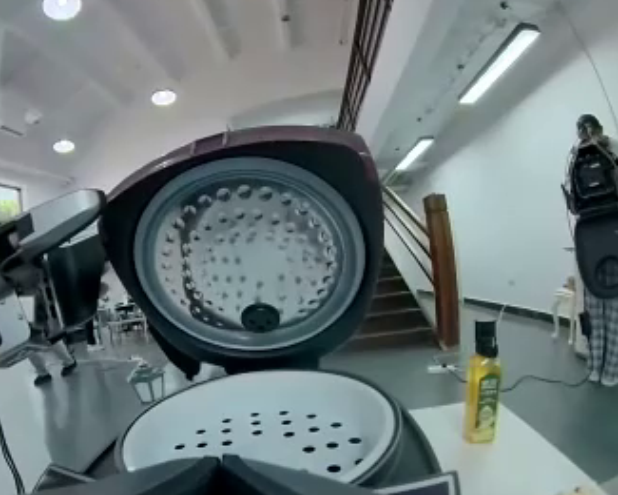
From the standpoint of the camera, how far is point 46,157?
19.385 ft

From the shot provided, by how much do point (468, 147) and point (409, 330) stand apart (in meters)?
2.690

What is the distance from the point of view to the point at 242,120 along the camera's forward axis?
281.50 inches

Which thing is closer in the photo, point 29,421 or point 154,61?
point 29,421

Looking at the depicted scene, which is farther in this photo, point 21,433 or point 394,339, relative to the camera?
point 394,339

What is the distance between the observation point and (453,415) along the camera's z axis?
520 millimetres

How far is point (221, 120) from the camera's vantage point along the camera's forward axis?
6.981 metres

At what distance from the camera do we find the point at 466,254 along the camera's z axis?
438.0 centimetres

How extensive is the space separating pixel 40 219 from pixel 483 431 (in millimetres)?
657

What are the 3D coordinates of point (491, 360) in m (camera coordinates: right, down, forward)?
(0.305, 0.164, 0.429)

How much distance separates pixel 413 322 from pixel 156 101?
6.449m

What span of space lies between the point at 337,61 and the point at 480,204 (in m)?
5.164

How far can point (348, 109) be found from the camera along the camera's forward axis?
5100mm

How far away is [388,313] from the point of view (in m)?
2.899

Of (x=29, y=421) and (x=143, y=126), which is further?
(x=143, y=126)

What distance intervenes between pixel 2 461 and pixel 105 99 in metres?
8.253

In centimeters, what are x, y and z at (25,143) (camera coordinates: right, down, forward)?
(-688.1, -322.6, 516.5)

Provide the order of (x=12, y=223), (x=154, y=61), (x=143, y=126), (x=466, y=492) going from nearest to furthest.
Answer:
(x=12, y=223)
(x=466, y=492)
(x=154, y=61)
(x=143, y=126)

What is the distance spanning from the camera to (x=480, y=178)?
375.7 cm

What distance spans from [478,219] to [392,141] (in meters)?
1.697

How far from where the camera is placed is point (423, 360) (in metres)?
2.177

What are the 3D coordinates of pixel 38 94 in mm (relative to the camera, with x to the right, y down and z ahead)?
(-5619, -3951, 4536)

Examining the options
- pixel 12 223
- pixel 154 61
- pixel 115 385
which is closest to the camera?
pixel 12 223
